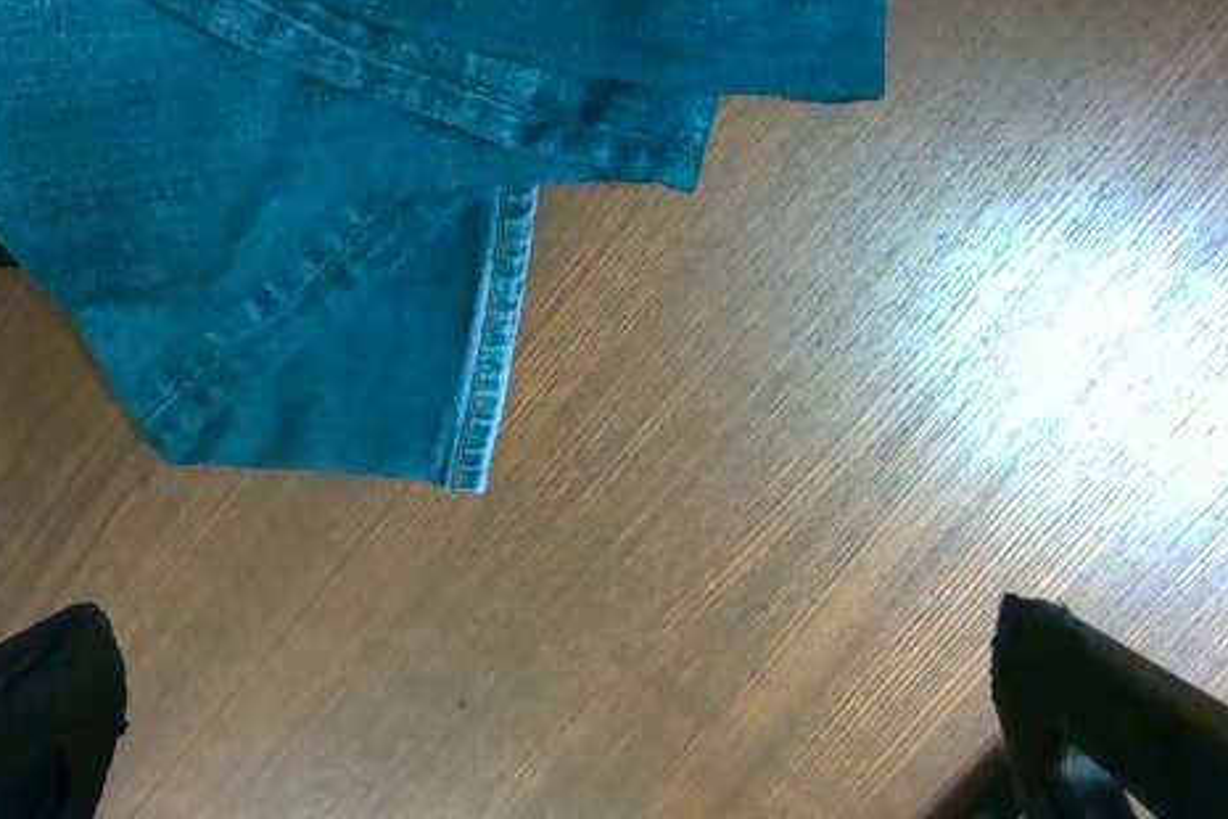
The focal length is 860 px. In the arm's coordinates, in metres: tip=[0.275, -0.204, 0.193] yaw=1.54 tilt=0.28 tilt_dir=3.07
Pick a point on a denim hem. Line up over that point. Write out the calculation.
Denim hem: at (487, 381)
Spot straight below the gripper: (526, 354)
Offset right in the image: about -0.013 m
Offset up in the image: about -0.007 m
Image right, in the arm's axes = (cos(yaw), sin(yaw)) = (cos(1.54), sin(1.54)) = (0.031, 1.000)
Image up, in the arm's axes = (-sin(yaw), cos(yaw)) = (-1.000, 0.031)
Move = offset right * image right + offset up * image up = -0.013 * (0.031, 1.000) + (-0.007) * (-1.000, 0.031) = (0.007, -0.013) m
Goal = tip + move = (0.275, -0.204) + (0.007, -0.013) = (0.282, -0.217) m
Length of the move = sqrt(0.007^2 + (-0.013)^2) = 0.015 m
Lined up to begin with (within 0.02 m)? 0.015 < 0.02, so yes
